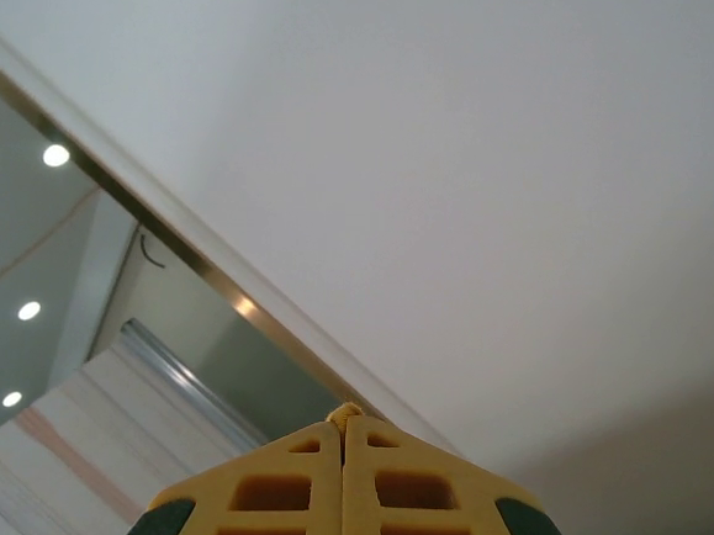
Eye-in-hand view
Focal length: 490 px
Given pixel (461, 68) and pixel (517, 371), return the one closer to the camera.
Pixel (461, 68)
From where this photo was taken, how far away is pixel (74, 21)? Roughly is fine. Spell it out.
Seventy-eight centimetres
What's the distance between pixel (343, 450) and pixel (461, 68)? Roughly is fine. Spell it out.
Fifty-eight centimetres
I want to know how far pixel (74, 21) is from pixel (144, 141). Roughly is fine. Spell it out.
Twenty-one centimetres
Depth reading at pixel (343, 450)? Roughly is fine. Spell it out.
Eight centimetres
Which is closest to the camera between pixel (668, 433) and pixel (144, 141)?
Pixel (668, 433)
Is pixel (192, 162) out past 120 centimetres from the camera? Answer yes or no.
No
